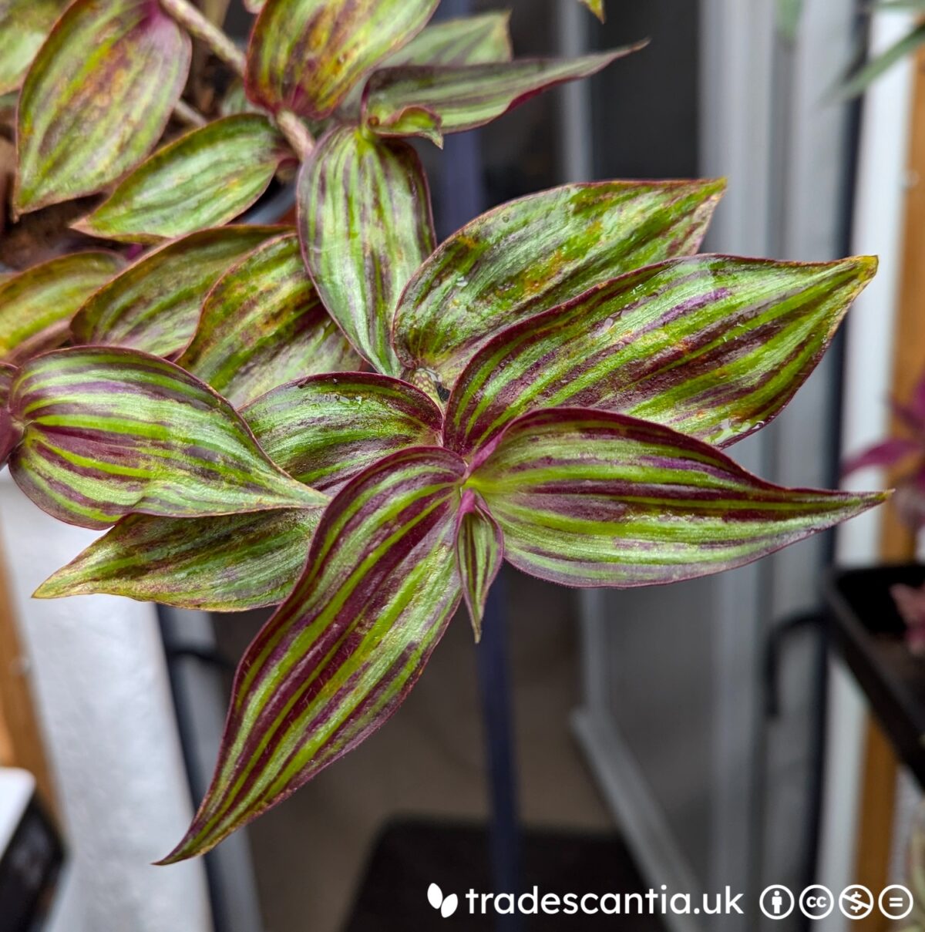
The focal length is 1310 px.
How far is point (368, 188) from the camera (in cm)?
21.7
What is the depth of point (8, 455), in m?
0.202
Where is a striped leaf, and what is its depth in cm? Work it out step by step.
Pixel: (665, 348)
Edge pixels: (449, 401), (870, 277)
Size in the image = √((870 - 449)² + (401 - 277)²) = 439 px
True size ≈ 6.5 cm
Depth = focal length · true size / size in the image = 1310 · 6.5 / 439 = 19.4 cm
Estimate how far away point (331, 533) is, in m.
0.189
